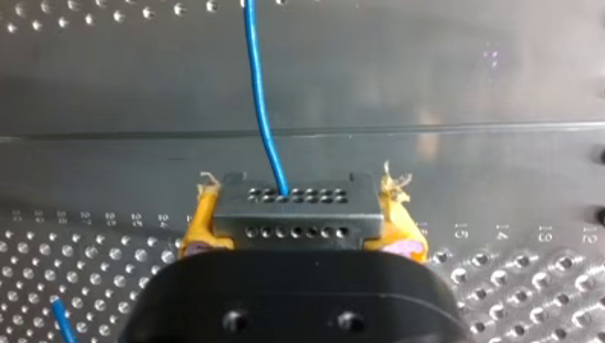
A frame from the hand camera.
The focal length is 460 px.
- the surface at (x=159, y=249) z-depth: 0.303 m
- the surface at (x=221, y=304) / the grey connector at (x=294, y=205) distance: 0.047 m
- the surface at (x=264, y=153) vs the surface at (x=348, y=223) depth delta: 0.153 m
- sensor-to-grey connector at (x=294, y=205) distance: 0.119 m
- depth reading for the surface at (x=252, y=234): 0.117 m
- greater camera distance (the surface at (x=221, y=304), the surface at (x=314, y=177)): the surface at (x=314, y=177)
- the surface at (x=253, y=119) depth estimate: 0.264 m
